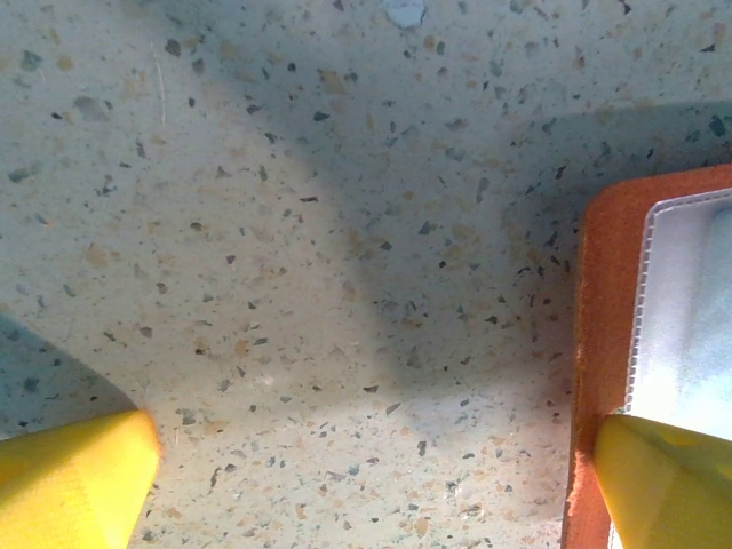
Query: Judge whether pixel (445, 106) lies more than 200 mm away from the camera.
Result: no
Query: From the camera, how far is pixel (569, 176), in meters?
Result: About 0.092 m from the camera.
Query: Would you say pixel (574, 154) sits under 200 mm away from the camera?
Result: yes
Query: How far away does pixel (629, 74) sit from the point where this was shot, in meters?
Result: 0.088 m from the camera.
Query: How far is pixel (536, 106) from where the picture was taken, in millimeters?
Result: It's roughly 87 mm from the lens.
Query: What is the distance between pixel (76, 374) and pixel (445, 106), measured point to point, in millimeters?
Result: Straight line: 88 mm.
